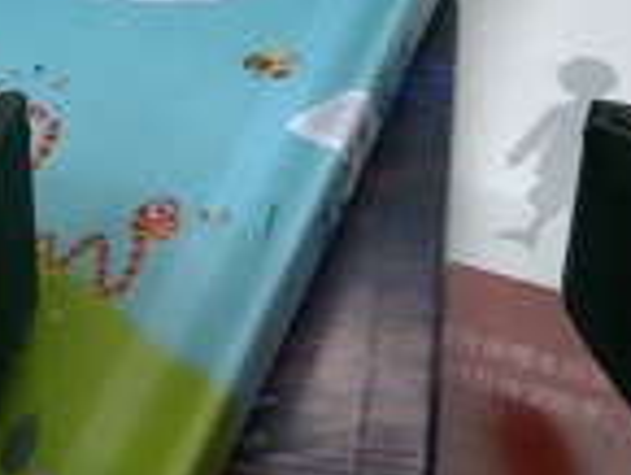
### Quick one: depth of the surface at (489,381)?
12.1 centimeters

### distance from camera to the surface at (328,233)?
10.0 centimeters

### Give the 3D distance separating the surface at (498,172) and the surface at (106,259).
6.6 centimeters

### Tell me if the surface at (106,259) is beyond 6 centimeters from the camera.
yes

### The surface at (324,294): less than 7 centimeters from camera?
no

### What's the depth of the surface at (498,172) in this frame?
14.0 centimeters

